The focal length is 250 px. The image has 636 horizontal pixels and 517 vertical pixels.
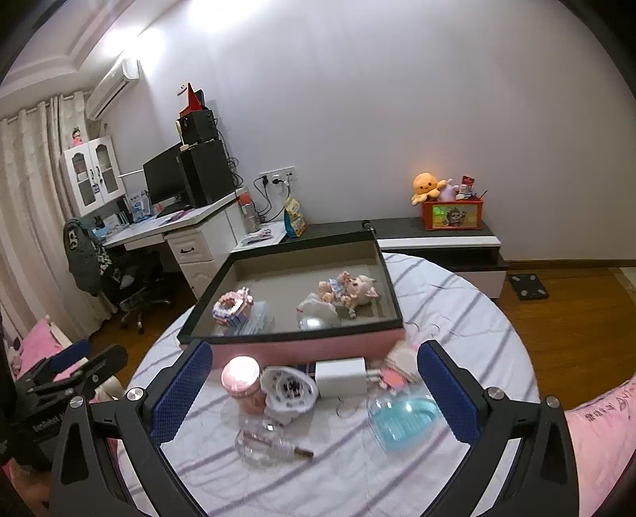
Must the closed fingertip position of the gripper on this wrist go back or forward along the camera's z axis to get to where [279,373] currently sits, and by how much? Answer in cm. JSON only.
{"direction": "forward", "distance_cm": 9.1}

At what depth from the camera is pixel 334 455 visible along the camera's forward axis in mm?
176

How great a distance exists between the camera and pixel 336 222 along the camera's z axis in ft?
4.994

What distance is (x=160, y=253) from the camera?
2.046m

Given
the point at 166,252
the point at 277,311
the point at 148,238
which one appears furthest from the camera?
the point at 166,252

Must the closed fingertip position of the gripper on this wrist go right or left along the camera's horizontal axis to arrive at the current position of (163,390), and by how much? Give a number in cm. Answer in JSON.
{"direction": "left", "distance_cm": 5.3}

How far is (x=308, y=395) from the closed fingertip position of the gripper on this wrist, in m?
0.115

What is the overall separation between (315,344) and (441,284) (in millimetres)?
219

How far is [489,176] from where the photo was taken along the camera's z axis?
1.080 m

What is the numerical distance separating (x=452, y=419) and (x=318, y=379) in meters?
0.169

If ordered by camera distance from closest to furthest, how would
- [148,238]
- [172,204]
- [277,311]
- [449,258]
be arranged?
[277,311]
[449,258]
[148,238]
[172,204]

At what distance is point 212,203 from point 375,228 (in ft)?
3.098

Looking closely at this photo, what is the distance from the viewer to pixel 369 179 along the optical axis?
4.347 feet

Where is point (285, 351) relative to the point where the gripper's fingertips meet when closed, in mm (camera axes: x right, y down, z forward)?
(-33, 51, 136)

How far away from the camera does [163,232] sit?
1.236m

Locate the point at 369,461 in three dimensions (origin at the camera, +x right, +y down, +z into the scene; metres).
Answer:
(0.049, 0.165, 0.164)

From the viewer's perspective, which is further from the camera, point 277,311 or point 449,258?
point 449,258

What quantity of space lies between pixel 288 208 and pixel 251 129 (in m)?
0.587

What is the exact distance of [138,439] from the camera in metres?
0.042

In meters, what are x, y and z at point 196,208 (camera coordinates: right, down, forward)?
(-0.702, -0.384, 1.319)

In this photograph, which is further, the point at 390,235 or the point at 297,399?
the point at 390,235

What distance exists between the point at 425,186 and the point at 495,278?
0.601 m

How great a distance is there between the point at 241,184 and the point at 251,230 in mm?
330

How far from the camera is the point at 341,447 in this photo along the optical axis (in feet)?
0.601

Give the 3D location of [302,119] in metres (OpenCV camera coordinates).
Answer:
(-0.061, -0.887, 1.220)

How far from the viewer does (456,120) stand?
3.223ft

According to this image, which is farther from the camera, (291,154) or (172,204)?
(172,204)
